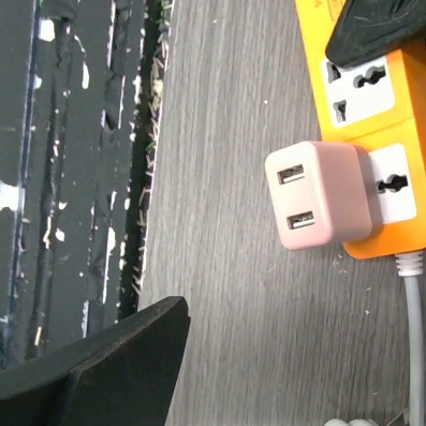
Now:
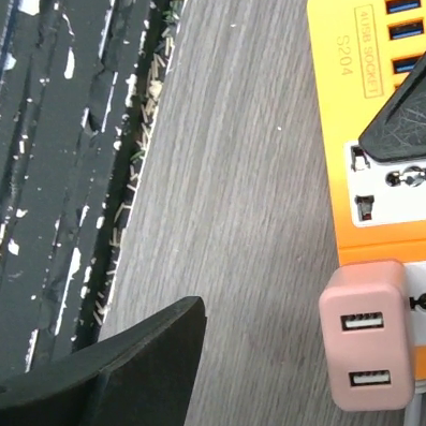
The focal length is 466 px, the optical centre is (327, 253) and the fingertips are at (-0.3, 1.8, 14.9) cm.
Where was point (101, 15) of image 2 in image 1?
[105, 31]
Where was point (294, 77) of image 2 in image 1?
[272, 57]
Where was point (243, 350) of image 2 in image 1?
[261, 295]
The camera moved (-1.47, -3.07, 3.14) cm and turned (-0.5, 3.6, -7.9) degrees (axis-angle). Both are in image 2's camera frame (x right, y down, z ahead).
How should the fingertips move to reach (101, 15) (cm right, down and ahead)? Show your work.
In image 1: (105, 31)
Lens distortion: small
With the camera's turn undone = (105, 31) rotated by (0.5, -3.6, 7.9) degrees = (101, -12)
Shift in y = -12 - 15 = -27 px
Pixels from centre = -12 - 253 = -265 px
Depth = (focal length * move down - pixels from centre * move ahead) / shift = (466 * (-3.07) - (-265) * 3.14) / (-27) = (-1430.62 - (-832.1)) / (-27) = -598.52 / (-27) = 22.2 cm
Right of the camera ≈ -10.9 cm
Down from the camera ≈ -11.5 cm
From the fingertips = (right, down, depth) - fingertips = (-10.9, -11.5, 22.2) - (-0.3, 1.8, 14.9) = (-10.6, -13.3, 7.3) cm
Is that point where the fingertips would close? no
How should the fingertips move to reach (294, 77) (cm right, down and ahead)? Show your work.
In image 1: (272, 57)
Lens distortion: small
With the camera's turn undone = (272, 57) rotated by (0.5, -3.6, 7.9) degrees = (270, 43)
Shift in y = 43 - 77 = -34 px
Pixels from centre = 43 - 253 = -210 px
Depth = (focal length * move down - pixels from centre * move ahead) / shift = (466 * (-3.07) - (-210) * 3.14) / (-34) = (-1430.62 - (-659.4)) / (-34) = -771.22 / (-34) = 22.7 cm
Right of the camera = (x - centre x) * depth / focal length = (294 - 327) * 22.7 / 466 = -1.6 cm
Down from the camera = (y - centre y) * depth / focal length = (77 - 253) * 22.7 / 466 = -8.6 cm
From the fingertips = (right, down, depth) - fingertips = (-1.6, -8.6, 22.7) - (-0.3, 1.8, 14.9) = (-1.3, -10.4, 7.8) cm
Is that point where the fingertips would close? no
